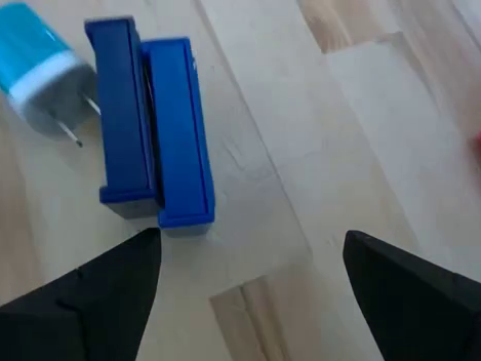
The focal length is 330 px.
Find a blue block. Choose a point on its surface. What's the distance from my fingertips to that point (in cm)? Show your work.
Where the fingertips would meet: pixel (256, 244), depth ≈ 10.9 cm
Blue block: pixel (185, 168), depth ≈ 10.3 cm
Ahead = object depth − fingertip depth = 10.3 − 10.9 = -0.6 cm
Right of the fingertips ≈ -2.2 cm
Down from the fingertips ≈ -2.4 cm
Distance = √(ahead² + right² + down²) = √((-0.6)² + (-2.2)² + (-2.4)²) = 3.3 cm
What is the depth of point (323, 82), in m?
0.150
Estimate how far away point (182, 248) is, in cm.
12.7
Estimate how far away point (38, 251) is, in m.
0.122
